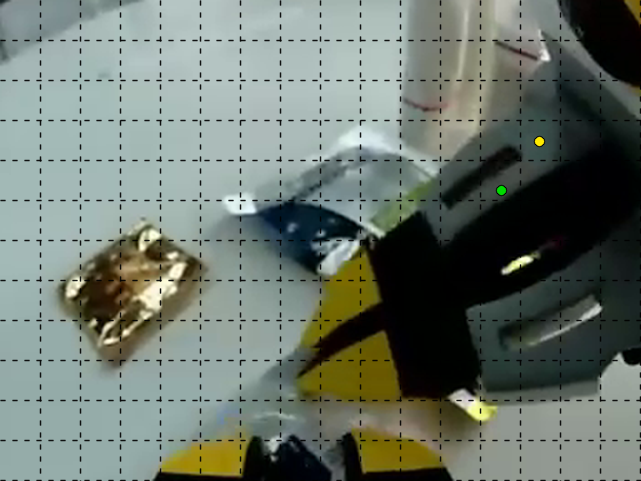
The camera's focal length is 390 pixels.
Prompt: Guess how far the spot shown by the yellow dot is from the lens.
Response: Approximately 8.8 cm.

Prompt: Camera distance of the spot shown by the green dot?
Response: Approximately 9.4 cm.

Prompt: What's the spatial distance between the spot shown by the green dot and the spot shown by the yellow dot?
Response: Approximately 1.8 cm.

